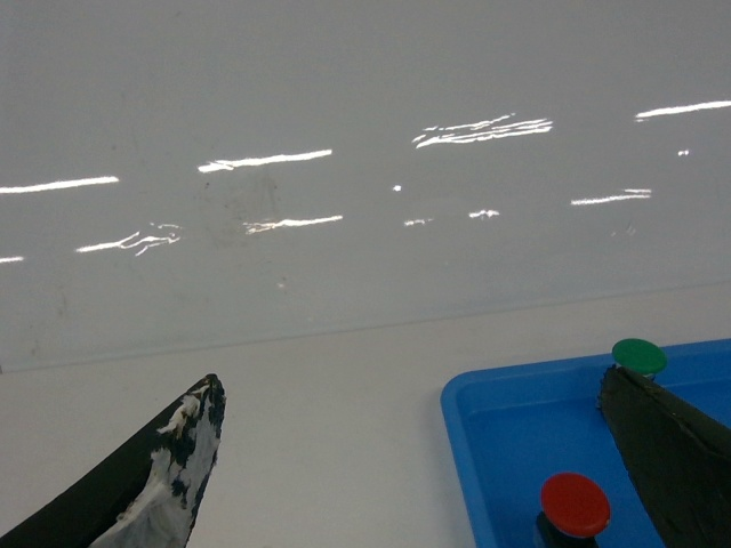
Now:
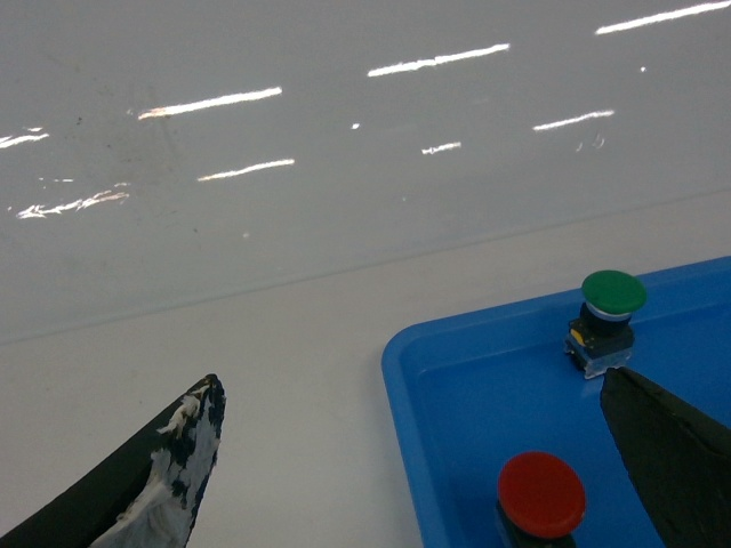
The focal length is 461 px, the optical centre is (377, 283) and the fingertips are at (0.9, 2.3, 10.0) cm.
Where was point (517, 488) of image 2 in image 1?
[555, 497]
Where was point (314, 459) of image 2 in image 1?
[380, 476]
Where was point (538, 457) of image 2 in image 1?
[573, 477]
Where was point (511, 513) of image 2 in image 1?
[549, 515]
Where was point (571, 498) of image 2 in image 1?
[598, 508]
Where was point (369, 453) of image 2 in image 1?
[428, 475]
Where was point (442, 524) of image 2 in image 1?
[493, 530]
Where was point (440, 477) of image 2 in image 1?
[489, 499]
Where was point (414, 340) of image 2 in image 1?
[468, 384]
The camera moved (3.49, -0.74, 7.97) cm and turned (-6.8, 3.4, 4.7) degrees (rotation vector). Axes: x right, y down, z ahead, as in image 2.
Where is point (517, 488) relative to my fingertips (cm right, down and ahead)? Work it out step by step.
In image 1: (555, 497)
Lens distortion: small
Corrected for the turn = (555, 497) rotated by (6.8, -3.4, -4.7) degrees = (531, 417)
Disparity in y = 417 − 488 = -71 px
Pixels from centre = 417 − 283 = 134 px
Depth = (focal length × move down − pixels from centre × move ahead) / disparity = (461 × (-0.74) − 134 × 7.97) / (-71) = (-341.14 − 1067.98) / (-71) = -1409.12 / (-71) = 19.8 cm
Right of the camera ≈ 6.1 cm
Down from the camera ≈ 9.0 cm
From the fingertips = (right, down, depth) − fingertips = (6.1, 9.0, 19.8) − (0.9, 2.3, 10.0) = (5.2, 6.7, 9.8) cm
Is that point where the fingertips would close? no
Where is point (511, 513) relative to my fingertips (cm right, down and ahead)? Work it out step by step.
In image 1: (549, 515)
Lens distortion: small
Corrected for the turn = (549, 515) rotated by (6.8, -3.4, -4.7) degrees = (526, 434)
Disparity in y = 434 − 513 = -79 px
Pixels from centre = 434 − 283 = 151 px
Depth = (focal length × move down − pixels from centre × move ahead) / disparity = (461 × (-0.74) − 151 × 7.97) / (-79) = (-341.14 − 1203.47) / (-79) = -1544.61 / (-79) = 19.6 cm
Right of the camera = (x − centre x) × depth / focal length = (511 − 377) × 19.6 / 461 = 5.7 cm
Down from the camera = (y − centre y) × depth / focal length = (513 − 283) × 19.6 / 461 = 9.8 cm
From the fingertips = (right, down, depth) − fingertips = (5.7, 9.8, 19.6) − (0.9, 2.3, 10.0) = (4.8, 7.5, 9.6) cm
Is that point where the fingertips would close? no
